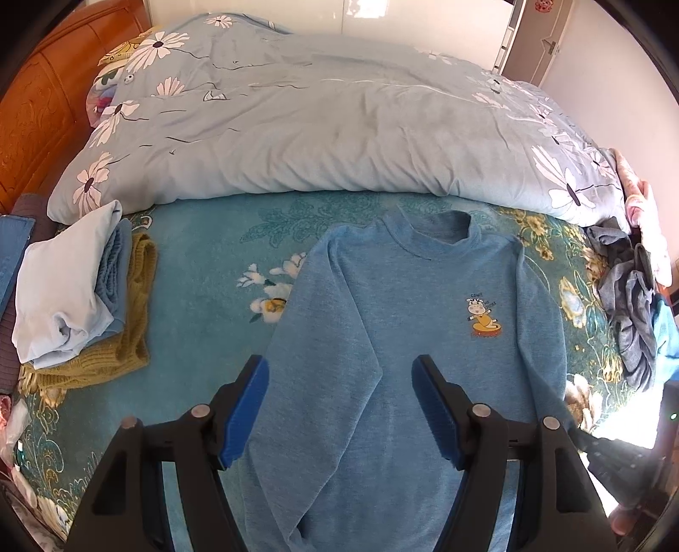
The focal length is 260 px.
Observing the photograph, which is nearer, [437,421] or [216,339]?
[437,421]

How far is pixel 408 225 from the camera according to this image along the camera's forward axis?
1.050ft

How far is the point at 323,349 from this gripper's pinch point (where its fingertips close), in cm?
13.4

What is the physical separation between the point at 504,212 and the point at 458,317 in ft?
0.801

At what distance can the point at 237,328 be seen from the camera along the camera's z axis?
278 millimetres

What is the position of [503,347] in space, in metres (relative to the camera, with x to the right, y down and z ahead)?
(0.211, 0.073, 0.274)

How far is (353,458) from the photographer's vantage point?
0.220 meters

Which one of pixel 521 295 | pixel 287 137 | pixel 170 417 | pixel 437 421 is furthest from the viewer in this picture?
pixel 287 137

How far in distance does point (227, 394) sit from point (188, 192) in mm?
371

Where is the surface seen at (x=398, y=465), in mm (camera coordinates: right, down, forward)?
(63, 180, 216)

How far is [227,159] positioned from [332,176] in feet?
0.524

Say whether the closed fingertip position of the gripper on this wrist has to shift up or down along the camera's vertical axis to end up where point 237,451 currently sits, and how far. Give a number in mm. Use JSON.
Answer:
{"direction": "down", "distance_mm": 18}

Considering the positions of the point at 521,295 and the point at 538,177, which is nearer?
the point at 521,295

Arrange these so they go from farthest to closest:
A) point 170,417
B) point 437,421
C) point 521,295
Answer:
point 521,295 > point 170,417 > point 437,421

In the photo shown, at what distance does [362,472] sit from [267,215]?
1.125ft

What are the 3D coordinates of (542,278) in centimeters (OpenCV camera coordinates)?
(33.5, -1.9, 32.4)

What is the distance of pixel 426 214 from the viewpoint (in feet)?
1.188

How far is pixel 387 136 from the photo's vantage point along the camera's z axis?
35.5cm

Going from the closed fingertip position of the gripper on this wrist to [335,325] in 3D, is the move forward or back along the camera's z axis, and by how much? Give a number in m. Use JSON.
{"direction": "forward", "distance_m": 0.139}

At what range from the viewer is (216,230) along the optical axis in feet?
1.102

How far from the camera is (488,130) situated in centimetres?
39.2

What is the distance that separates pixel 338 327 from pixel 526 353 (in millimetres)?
250

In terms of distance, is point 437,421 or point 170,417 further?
point 170,417

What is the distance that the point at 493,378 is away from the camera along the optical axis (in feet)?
0.843

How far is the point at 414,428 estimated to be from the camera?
0.769 feet

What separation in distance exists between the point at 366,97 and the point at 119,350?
59.2cm

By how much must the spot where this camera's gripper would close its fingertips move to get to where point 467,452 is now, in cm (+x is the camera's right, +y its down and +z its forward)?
(3.9, 1.3, -7.2)
